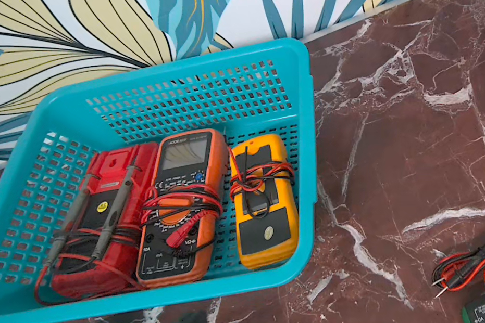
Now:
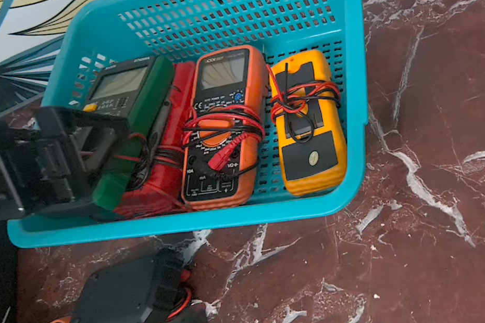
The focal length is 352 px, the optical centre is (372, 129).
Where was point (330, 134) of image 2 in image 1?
[284, 210]
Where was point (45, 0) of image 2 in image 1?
[9, 83]
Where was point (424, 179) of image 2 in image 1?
[369, 248]
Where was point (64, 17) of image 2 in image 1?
[26, 98]
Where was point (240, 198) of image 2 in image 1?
[196, 274]
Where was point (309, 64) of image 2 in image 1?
[267, 147]
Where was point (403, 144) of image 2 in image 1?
[350, 217]
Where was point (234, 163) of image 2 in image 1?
[192, 239]
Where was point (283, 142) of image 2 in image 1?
[240, 218]
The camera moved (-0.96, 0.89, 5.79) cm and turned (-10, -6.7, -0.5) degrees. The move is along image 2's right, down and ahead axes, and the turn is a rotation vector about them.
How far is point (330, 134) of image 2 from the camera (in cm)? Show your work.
In image 1: (284, 210)
Lens distortion: small, but non-square pixels can throw off triangulation
Estimated depth ≈ 35.1 cm
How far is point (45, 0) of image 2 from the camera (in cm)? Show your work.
In image 1: (9, 83)
Lens distortion: small, but non-square pixels can throw off triangulation
Estimated depth ≈ 46.6 cm
